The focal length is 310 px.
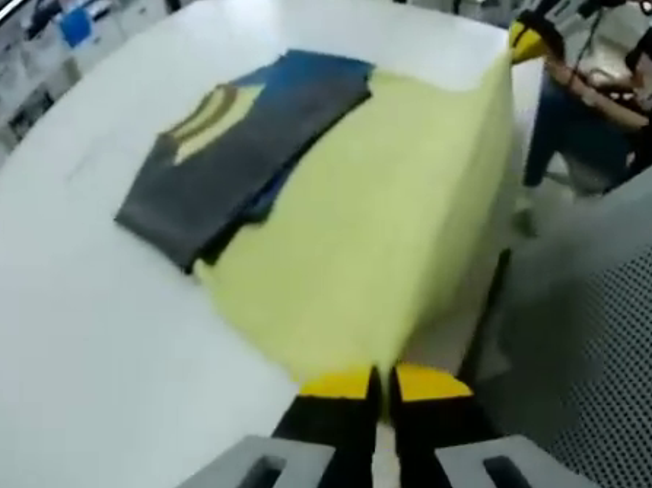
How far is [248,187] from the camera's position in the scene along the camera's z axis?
10.99 inches

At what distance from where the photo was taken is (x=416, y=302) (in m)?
0.129

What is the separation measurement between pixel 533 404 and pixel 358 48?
0.504 metres

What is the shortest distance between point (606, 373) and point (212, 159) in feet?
1.213

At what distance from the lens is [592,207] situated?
0.489ft

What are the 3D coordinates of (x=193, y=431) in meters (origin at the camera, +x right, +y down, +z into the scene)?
(-0.104, 0.136, 0.183)

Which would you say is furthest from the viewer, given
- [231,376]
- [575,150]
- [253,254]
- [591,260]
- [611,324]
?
[575,150]

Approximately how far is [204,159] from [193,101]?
159 millimetres

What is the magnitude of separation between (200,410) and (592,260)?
28.3cm

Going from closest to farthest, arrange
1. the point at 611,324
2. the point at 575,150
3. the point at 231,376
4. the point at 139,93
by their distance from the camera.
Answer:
the point at 611,324 < the point at 231,376 < the point at 139,93 < the point at 575,150

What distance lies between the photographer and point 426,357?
0.635 ft

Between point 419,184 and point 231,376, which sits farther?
point 419,184

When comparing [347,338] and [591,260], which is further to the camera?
[347,338]

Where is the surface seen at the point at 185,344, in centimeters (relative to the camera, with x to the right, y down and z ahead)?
(-11.3, 7.8, 21.8)

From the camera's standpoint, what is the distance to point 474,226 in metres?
0.161

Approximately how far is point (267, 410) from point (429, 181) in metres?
0.229

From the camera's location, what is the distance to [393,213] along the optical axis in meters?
0.252

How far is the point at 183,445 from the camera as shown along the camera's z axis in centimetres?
17.8

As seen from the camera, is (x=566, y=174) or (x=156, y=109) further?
(x=566, y=174)

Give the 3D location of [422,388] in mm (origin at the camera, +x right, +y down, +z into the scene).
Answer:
(30, 47, 90)

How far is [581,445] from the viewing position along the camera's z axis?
0.285 feet

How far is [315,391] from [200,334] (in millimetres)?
159

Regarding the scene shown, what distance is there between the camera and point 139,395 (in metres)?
0.199
